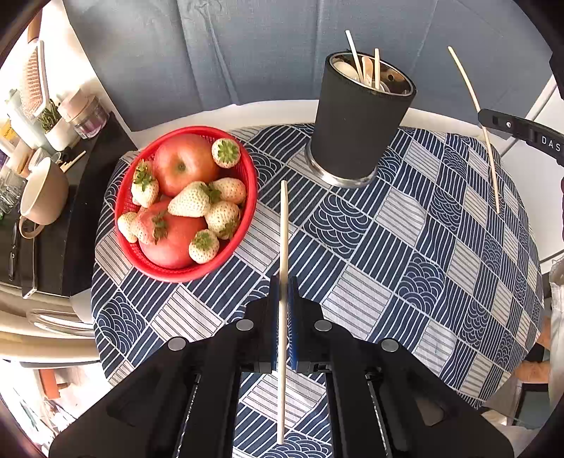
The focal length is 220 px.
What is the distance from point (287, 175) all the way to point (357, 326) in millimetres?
226

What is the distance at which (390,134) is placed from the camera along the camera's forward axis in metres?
0.218

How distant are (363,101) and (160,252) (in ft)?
0.813

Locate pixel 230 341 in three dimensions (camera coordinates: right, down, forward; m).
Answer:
(-0.017, 0.037, 0.064)

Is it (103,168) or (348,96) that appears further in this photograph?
(103,168)

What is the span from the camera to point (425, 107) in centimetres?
37.2

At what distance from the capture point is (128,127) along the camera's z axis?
340 millimetres

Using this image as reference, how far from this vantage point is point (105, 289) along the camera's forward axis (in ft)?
0.762

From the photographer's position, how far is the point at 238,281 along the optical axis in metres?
0.252

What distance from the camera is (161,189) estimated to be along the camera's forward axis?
0.648 feet

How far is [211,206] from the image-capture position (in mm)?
204

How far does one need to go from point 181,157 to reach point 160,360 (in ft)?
0.634

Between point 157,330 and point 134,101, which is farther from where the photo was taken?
point 134,101

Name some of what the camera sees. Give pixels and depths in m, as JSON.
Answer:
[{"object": "patterned tablecloth", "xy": [388, 247], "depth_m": 0.270}, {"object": "red fruit basket", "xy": [183, 268], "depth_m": 0.206}, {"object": "black utensil cup", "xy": [359, 120], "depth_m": 0.197}]

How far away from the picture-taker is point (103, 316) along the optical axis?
21.4 centimetres

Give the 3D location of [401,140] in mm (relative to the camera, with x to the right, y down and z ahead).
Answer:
(229, -168, 341)

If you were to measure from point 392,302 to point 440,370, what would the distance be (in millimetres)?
149
